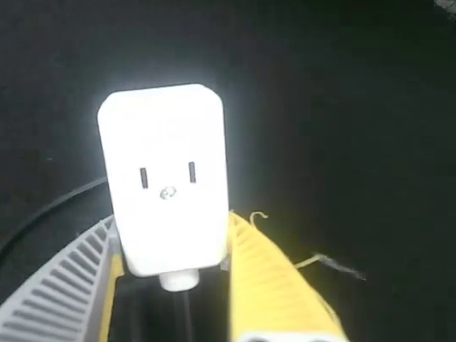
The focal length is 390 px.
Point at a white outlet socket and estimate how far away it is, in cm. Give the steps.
Location: (165, 177)
Opposite edges: (109, 186), (226, 173)
Size in pixels = sqrt((226 - 109)**2 + (186 - 173)**2) = 118 px
Real size ~ 3.4 cm
Depth = focal length * real size / size in pixels = 390 * 3.4 / 118 = 11.2 cm
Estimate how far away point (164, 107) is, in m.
0.11
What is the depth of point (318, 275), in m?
0.18
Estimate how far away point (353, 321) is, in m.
0.17
